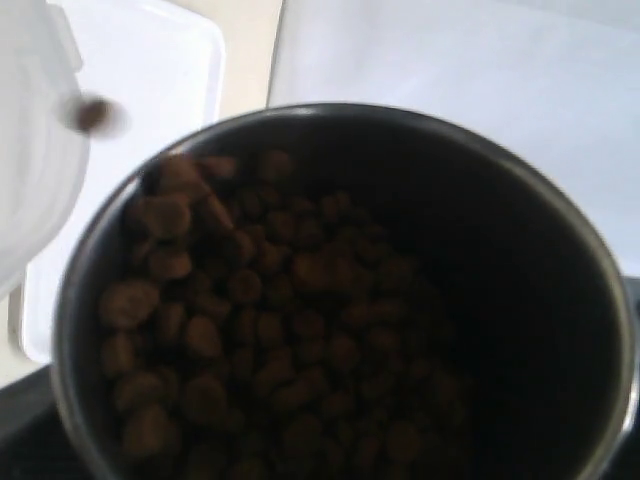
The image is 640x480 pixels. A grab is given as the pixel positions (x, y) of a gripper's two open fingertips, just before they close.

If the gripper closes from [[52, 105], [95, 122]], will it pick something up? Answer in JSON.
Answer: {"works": true}

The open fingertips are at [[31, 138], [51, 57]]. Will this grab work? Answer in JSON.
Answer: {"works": false, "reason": "misses"}

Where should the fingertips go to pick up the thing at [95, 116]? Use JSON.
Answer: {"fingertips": [[62, 149], [83, 77]]}

